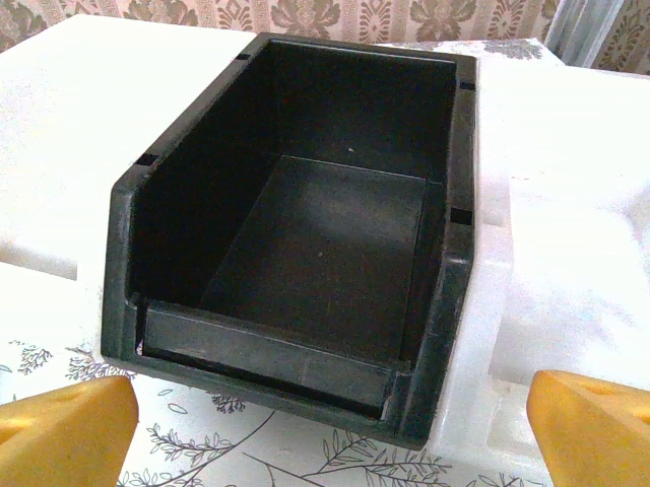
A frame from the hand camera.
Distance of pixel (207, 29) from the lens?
Around 0.227 m
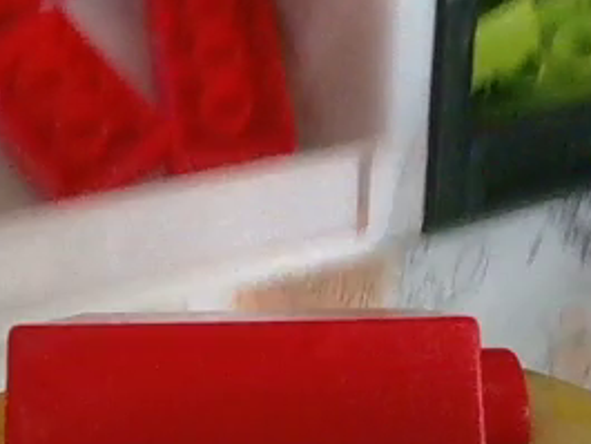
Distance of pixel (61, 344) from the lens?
Around 0.071 m
